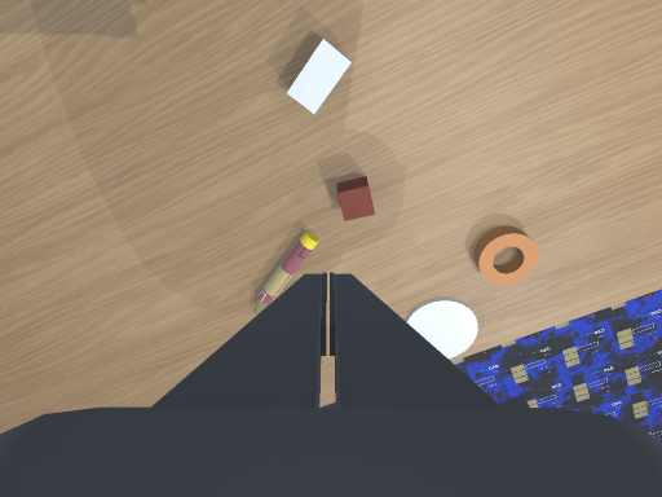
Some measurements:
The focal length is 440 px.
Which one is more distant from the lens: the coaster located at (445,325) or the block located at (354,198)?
the coaster

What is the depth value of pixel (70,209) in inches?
17.6 inches

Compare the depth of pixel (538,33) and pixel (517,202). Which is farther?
pixel (517,202)

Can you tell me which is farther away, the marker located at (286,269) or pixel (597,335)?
pixel (597,335)

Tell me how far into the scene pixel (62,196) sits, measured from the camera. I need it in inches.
17.4 inches

